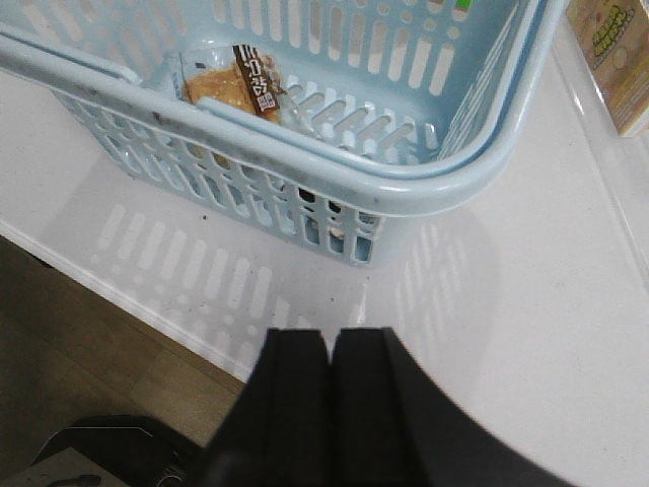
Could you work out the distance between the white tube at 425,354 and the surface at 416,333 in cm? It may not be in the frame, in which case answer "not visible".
not visible
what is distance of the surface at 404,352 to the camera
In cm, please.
~9.9 centimeters
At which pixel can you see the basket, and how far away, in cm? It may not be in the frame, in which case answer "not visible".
335,172, 21.7 centimeters
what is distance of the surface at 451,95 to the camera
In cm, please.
~41.4 centimeters
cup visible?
no
